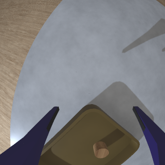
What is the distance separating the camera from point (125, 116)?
18.9 cm

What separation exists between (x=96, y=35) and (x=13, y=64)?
41.66 inches

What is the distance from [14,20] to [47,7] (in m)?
0.509

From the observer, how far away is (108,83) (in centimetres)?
19.0

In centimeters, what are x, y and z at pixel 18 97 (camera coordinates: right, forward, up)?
(-15.5, 19.0, -3.6)

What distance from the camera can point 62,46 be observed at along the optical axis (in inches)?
7.51

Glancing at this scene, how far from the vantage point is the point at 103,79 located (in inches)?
7.48

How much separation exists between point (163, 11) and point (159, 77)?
29.3 centimetres

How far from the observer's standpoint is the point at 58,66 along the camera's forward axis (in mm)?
190

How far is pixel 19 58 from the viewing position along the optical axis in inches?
33.73

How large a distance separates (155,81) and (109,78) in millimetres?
130

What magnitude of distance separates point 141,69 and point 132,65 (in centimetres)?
2.6

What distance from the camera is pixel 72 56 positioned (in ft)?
0.625

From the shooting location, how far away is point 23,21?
2.825 ft

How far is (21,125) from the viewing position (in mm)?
189

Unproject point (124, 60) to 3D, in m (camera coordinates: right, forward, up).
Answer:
(0.093, 0.190, 0.050)

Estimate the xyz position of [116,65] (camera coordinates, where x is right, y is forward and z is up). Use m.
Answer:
(0.073, 0.190, 0.037)

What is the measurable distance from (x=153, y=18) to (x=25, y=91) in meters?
0.420
